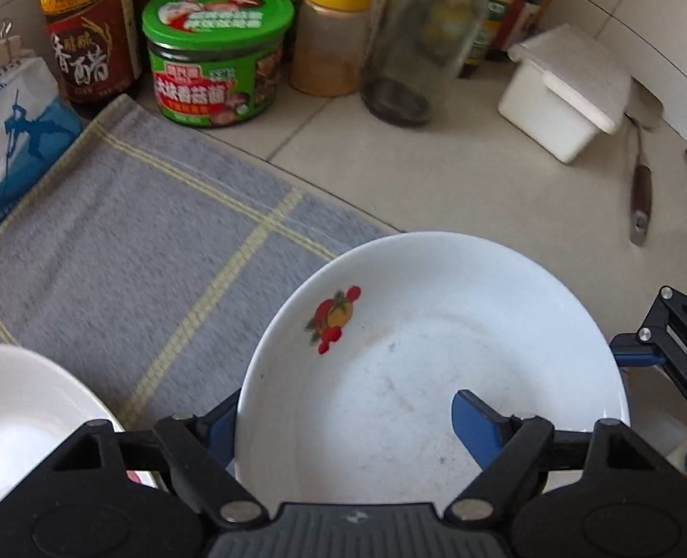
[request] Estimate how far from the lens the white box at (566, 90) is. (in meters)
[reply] 0.26 meters.
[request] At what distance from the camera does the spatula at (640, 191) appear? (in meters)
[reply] 0.31 meters.
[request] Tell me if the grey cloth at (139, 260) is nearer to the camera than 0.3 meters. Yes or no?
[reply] Yes.
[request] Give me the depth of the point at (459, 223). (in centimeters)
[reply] 26 centimeters.
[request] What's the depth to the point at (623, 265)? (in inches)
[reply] 11 inches.
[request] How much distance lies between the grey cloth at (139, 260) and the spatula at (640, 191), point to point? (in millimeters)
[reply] 440 millimeters.
